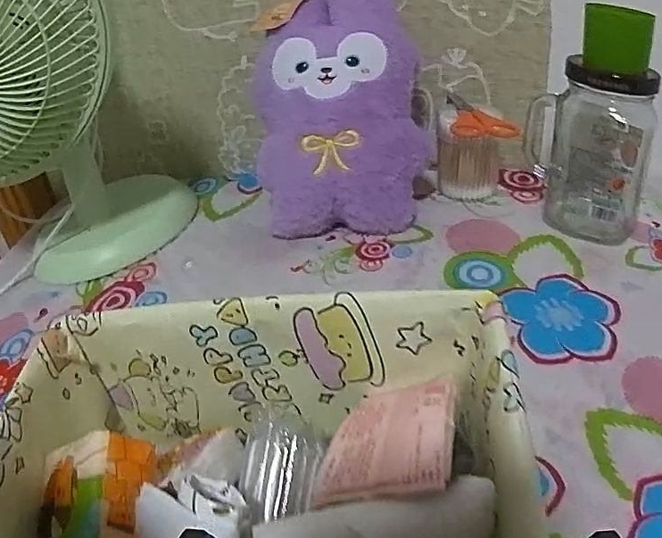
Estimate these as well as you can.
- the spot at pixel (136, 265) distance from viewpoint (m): 0.454
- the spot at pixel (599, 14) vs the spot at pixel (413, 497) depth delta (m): 0.190
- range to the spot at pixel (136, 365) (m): 0.226
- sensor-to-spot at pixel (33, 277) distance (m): 0.474
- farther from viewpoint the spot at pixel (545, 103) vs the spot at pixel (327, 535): spot at pixel (545, 103)
